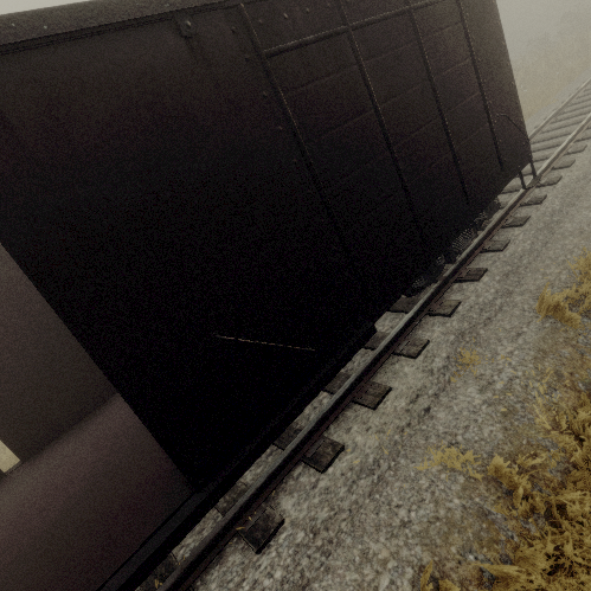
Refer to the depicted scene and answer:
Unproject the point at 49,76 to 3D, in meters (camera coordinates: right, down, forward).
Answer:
(-1.64, -1.47, 2.52)

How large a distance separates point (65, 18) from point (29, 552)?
4410 millimetres

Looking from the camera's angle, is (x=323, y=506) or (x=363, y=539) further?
(x=323, y=506)

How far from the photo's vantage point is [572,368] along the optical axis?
14.7ft

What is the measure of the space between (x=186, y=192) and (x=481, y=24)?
5.94 m

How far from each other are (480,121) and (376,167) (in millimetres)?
2765

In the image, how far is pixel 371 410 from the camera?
4993mm

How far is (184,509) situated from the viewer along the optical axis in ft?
10.4

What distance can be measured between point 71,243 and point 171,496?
7.45 ft

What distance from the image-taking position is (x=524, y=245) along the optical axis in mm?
6838

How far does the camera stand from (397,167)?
4.67m

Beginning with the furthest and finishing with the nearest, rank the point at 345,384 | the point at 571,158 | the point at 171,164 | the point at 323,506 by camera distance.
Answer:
the point at 571,158
the point at 345,384
the point at 323,506
the point at 171,164

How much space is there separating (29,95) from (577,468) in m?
5.62

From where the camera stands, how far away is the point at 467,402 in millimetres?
4583

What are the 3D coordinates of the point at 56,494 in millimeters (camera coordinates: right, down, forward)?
(-2585, 2148, 4267)

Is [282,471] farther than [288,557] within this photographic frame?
Yes

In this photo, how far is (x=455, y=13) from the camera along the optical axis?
5.42 meters

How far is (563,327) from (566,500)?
7.80ft

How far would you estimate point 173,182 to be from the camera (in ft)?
9.96

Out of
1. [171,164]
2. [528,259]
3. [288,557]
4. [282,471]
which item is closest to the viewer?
[171,164]

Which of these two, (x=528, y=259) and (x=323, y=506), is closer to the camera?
(x=323, y=506)

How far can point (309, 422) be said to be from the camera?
16.4 feet

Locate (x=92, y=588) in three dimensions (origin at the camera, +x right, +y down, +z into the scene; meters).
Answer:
(-1.48, 2.15, 2.91)
